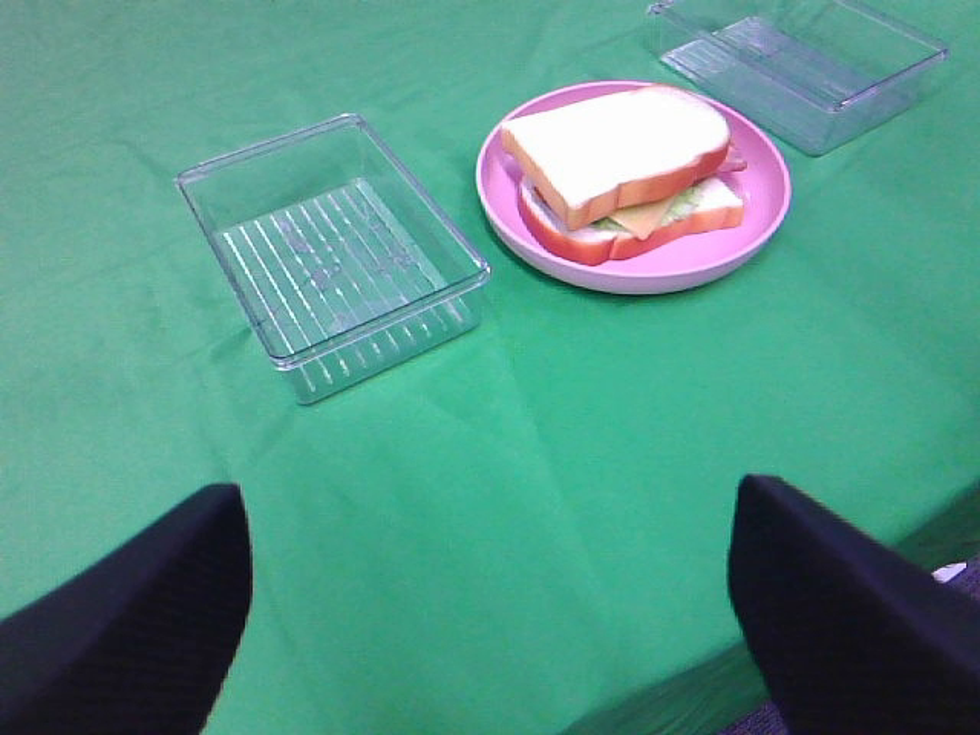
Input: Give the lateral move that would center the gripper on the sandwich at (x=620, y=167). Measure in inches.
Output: 3.6 in to the right
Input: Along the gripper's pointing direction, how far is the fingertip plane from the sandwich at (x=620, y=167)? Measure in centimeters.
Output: ~38.3 cm
